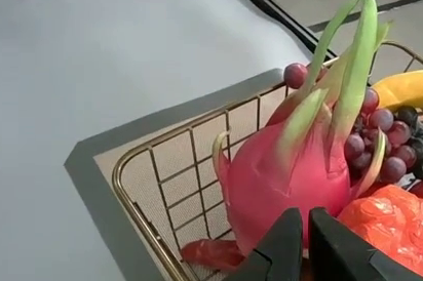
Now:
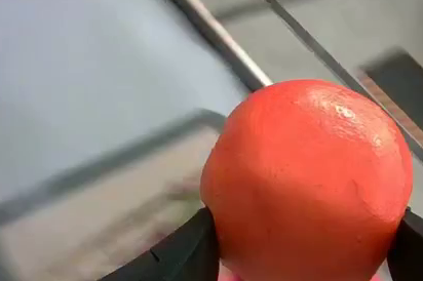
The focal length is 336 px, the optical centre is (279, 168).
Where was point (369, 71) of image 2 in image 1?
hidden
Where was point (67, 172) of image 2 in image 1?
[158, 115]
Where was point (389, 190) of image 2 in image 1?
moved
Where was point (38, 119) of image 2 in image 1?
[130, 73]
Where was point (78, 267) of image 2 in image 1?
[173, 192]
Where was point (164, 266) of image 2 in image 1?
on the gripper
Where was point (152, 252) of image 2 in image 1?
on the gripper
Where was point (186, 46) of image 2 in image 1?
[254, 22]
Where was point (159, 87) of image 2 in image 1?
[234, 52]
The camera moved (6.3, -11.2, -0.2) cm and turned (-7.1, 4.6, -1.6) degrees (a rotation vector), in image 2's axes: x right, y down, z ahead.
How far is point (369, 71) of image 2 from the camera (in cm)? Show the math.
Same point in image 1: hidden, so can't triangulate
Depth by eye ≈ 187.3 cm
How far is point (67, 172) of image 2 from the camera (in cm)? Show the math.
Same point in image 1: (158, 115)
Lens distortion: small
With the camera's turn undone = (158, 115) rotated by (7.1, -4.6, 1.6) degrees = (125, 65)
Shift in y = 65 - 172 = -107 px
Pixels from centre = 65 - 168 = -103 px
Depth = (focal length × move down - pixels from centre × move ahead) / shift = (336 × (-11.2) - (-103) × (-0.2)) / (-107) = (-3763.2 - 20.6) / (-107) = -3783.8 / (-107) = 35.4 cm
